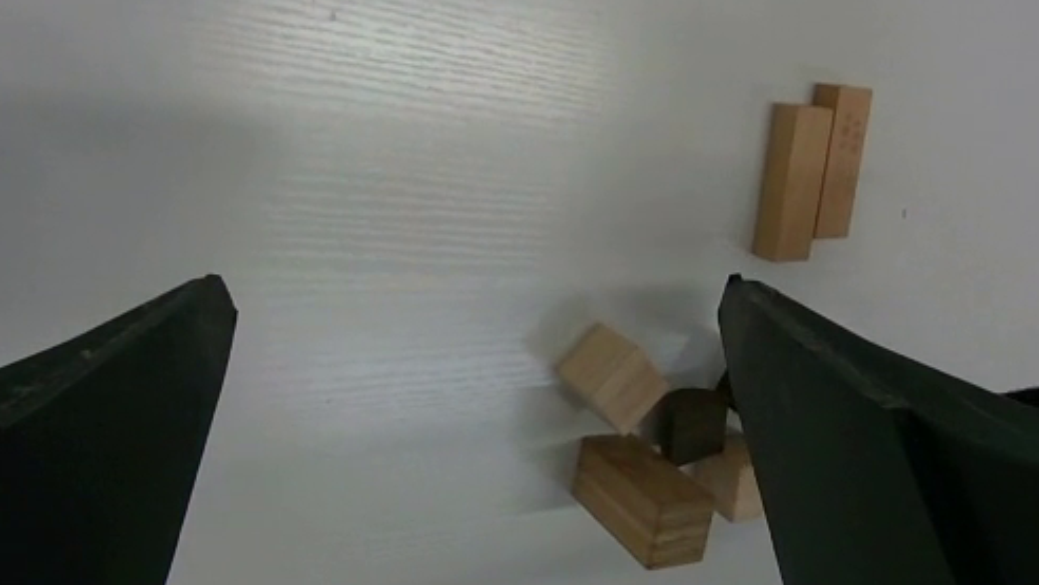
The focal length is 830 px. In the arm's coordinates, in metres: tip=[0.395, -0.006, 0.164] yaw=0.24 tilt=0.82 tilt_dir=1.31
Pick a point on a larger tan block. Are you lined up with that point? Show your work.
Larger tan block: pixel (653, 507)
Going straight down, the gripper lands at: (277, 178)
Gap right in the image ≈ 0.131 m
Gap up in the image ≈ -0.138 m
Image right, in the arm's axes = (cos(yaw), sin(yaw)) = (cos(0.24), sin(0.24)) = (0.971, 0.238)
Image up, in the arm's axes = (-sin(yaw), cos(yaw)) = (-0.238, 0.971)
Move = gap right × image right + gap up × image up = 0.131 × (0.971, 0.238) + (-0.138) × (-0.238, 0.971) = (0.160, -0.103) m
Goal = tip + move = (0.395, -0.006) + (0.160, -0.103) = (0.555, -0.109) m
Length of the move = √(0.160² + (-0.103)²) = 0.190 m
Lined up (within 0.02 m)? 0.190 ≥ 0.02, so no
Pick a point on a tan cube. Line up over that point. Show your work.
Tan cube: pixel (727, 474)
Going straight down, the gripper lands at: (277, 178)
Gap right in the image ≈ 0.202 m
Gap up in the image ≈ -0.159 m
Image right, in the arm's axes = (cos(yaw), sin(yaw)) = (cos(0.24), sin(0.24)) = (0.971, 0.238)
Image up, in the arm's axes = (-sin(yaw), cos(yaw)) = (-0.238, 0.971)
Move = gap right × image right + gap up × image up = 0.202 × (0.971, 0.238) + (-0.159) × (-0.238, 0.971) = (0.234, -0.106) m
Goal = tip + move = (0.395, -0.006) + (0.234, -0.106) = (0.629, -0.112) m
Length of the move = √(0.234² + (-0.106)²) = 0.257 m
Lined up before the move (within 0.02 m)? 0.257 ≥ 0.02, so no
